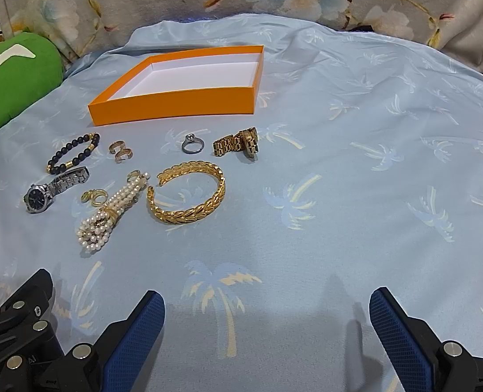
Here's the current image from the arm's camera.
- Find the distance between the blue sheet at pixel 355,188 and the camera.
(a) 0.409 m (b) 0.187 m (c) 0.276 m (d) 0.127 m
- b
- Report the depth value at the surface at 367,331.
(a) 0.048 m (b) 0.111 m (c) 0.073 m (d) 0.031 m
- b
- Tell me the distance from the viewpoint to the surface at 115,167.
(a) 1.392 m (b) 0.232 m (c) 0.766 m (d) 0.422 m
- b
- I'm checking: the surface at 109,353 further than 0.038 m from the camera?
(a) Yes (b) No
- a
- What's the depth to the surface at 116,308?
(a) 0.230 m (b) 0.132 m
- b
- Does the camera see the surface at 230,372 at a greater distance than the surface at 420,52?
(a) Yes (b) No
- b
